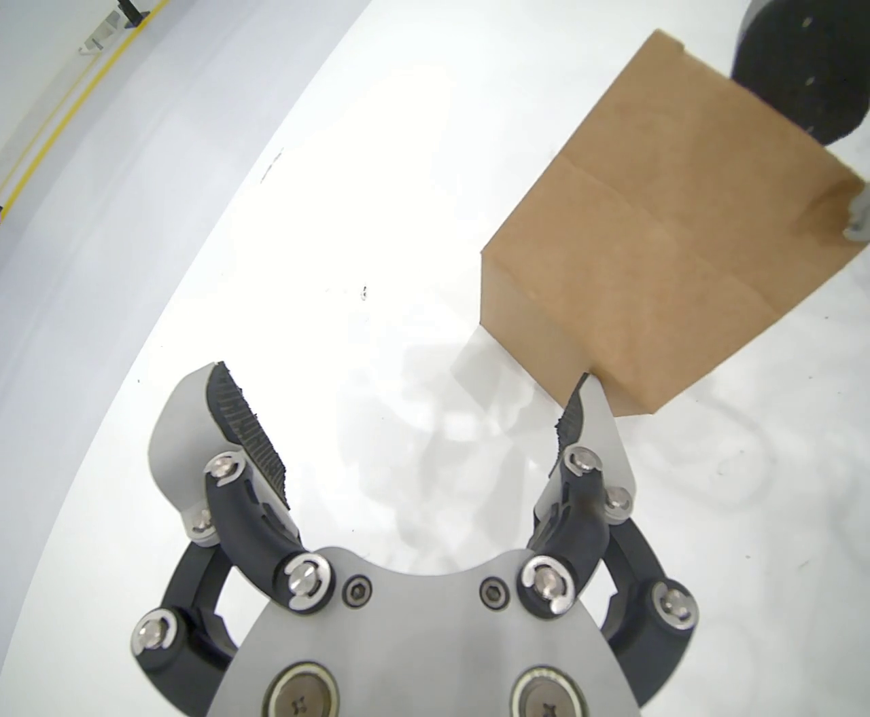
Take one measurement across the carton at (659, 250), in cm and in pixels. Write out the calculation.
Real size ≈ 8.4 cm
Edges: (549, 164), (762, 331)
Size in pixels = √((762 − 549)² + (331 − 164)²) = 271 px
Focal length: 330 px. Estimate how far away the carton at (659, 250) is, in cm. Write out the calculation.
Distance = focal length × real size / size in pixels = 330 × 8.4 / 271 = 10.2 cm
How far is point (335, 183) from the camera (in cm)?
24.5
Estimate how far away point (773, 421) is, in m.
0.16
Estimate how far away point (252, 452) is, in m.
0.09
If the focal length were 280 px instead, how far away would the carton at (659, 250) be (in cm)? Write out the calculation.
Distance = focal length × real size / size in pixels = 280 × 8.4 / 271 = 8.7 cm
